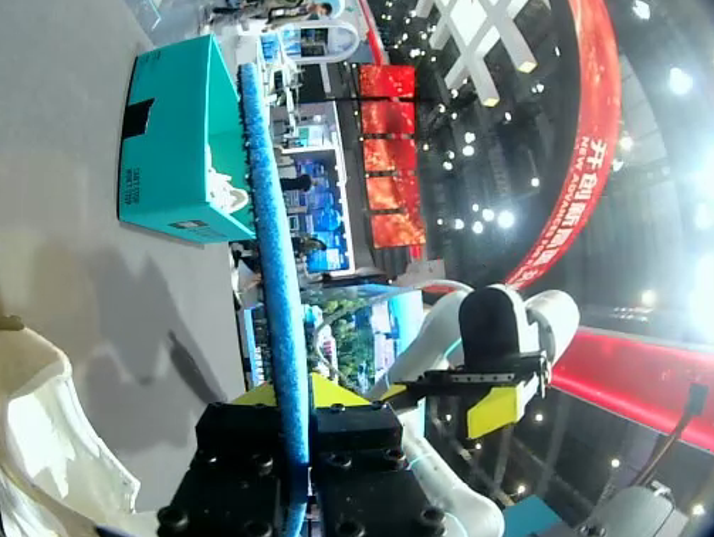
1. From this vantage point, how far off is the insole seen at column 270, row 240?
0.06 metres
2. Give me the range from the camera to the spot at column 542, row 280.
4.53 metres
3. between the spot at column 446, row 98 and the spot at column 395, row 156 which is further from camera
The spot at column 395, row 156
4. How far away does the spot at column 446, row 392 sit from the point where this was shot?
0.27 metres
